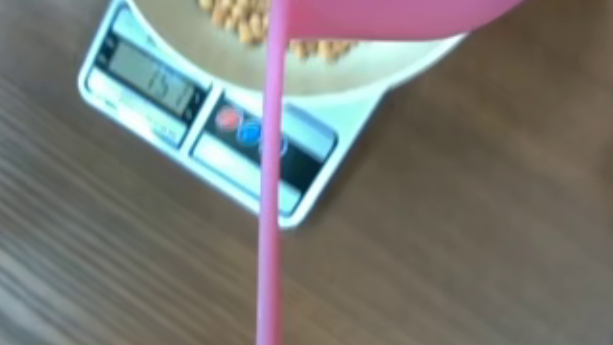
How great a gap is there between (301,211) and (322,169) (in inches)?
1.06

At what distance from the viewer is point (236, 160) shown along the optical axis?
0.34 meters

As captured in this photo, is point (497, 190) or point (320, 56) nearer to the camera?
point (320, 56)

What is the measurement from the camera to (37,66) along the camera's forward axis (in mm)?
367

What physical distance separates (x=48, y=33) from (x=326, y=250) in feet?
0.69

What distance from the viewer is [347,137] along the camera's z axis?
0.33 meters

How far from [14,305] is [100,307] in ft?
0.20

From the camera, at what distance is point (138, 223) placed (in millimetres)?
372

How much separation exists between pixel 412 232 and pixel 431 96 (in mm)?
76

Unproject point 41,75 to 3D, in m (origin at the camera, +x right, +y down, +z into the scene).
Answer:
(-0.161, -0.059, 0.367)

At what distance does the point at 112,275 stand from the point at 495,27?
10.38 inches

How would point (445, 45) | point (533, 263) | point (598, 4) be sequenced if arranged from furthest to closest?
point (533, 263)
point (598, 4)
point (445, 45)

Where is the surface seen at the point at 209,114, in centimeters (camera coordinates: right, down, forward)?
(-5.3, -3.2, 33.8)

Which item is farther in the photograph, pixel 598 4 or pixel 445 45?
pixel 598 4

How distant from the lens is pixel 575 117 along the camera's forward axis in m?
0.33

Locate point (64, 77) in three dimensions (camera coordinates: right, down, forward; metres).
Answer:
(-0.146, -0.057, 0.366)

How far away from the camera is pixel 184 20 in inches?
11.02

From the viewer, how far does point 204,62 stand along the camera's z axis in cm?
25.9

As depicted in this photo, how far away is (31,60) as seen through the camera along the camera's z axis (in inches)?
14.45

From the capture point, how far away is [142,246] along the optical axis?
37.3 cm

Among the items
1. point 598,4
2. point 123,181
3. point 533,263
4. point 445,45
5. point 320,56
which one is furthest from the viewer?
point 123,181

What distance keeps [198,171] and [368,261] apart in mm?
109
